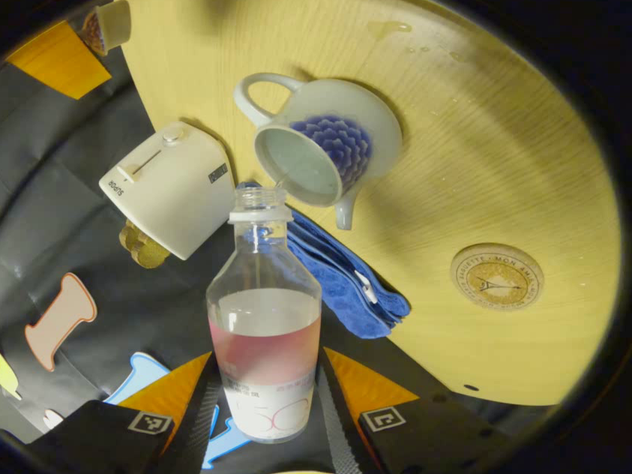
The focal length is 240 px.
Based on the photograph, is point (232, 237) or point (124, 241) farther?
point (232, 237)

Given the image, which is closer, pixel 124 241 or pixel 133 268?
pixel 124 241

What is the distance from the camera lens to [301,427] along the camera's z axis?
0.380 feet

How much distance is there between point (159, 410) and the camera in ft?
0.185

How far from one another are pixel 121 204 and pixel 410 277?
380 millimetres

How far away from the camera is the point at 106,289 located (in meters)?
0.342

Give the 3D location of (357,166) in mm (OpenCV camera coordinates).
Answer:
(26, -46, 134)

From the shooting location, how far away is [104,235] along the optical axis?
366 mm

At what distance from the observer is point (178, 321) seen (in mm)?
382

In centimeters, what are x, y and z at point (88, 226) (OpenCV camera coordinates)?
(-50.0, -4.0, 35.5)

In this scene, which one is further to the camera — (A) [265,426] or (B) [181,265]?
(B) [181,265]

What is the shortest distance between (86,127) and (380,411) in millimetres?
604

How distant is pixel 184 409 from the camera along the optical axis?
0.063m

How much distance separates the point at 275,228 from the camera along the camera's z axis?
4.34 inches

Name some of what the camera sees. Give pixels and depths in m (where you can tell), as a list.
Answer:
- blue towel (346,274): 0.335 m
- water bottle (264,330)
- round coaster (496,276)
- desk (492,142)
- white toaster (170,187): 0.251 m
- teapot (324,146)

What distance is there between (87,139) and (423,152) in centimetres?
54.7

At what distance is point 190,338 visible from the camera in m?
0.381

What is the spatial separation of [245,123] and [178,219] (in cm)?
17.2
